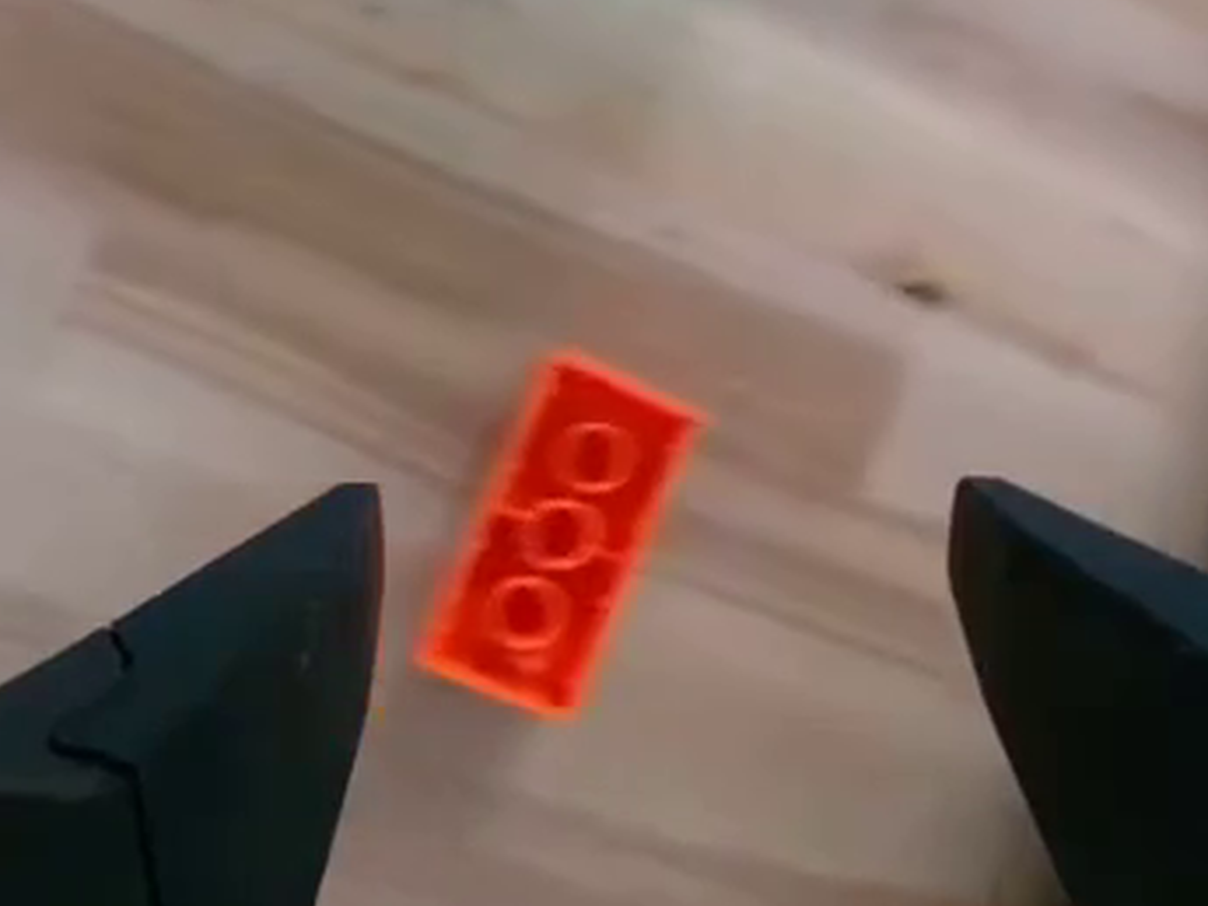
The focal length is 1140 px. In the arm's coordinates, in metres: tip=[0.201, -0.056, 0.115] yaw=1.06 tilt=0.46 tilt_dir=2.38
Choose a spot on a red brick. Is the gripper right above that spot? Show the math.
Red brick: pixel (554, 540)
Spot straight below the gripper: (561, 475)
Offset right in the picture ≈ -0.001 m
Offset up in the picture ≈ -0.013 m
Picture right, in the arm's axes = (cos(yaw), sin(yaw)) = (cos(1.06), sin(1.06)) = (0.489, 0.872)
Picture up, in the arm's axes = (-sin(yaw), cos(yaw)) = (-0.872, 0.489)
Move = offset right × picture right + offset up × picture up = -0.001 × (0.489, 0.872) + (-0.013) × (-0.872, 0.489) = (0.011, -0.007) m
New position = tip + move = (0.201, -0.056) + (0.011, -0.007) = (0.212, -0.063) m
Length of the move = √(0.011² + (-0.007)²) = 0.013 m
Lined up (within 0.02 m)? 0.013 < 0.02, so yes
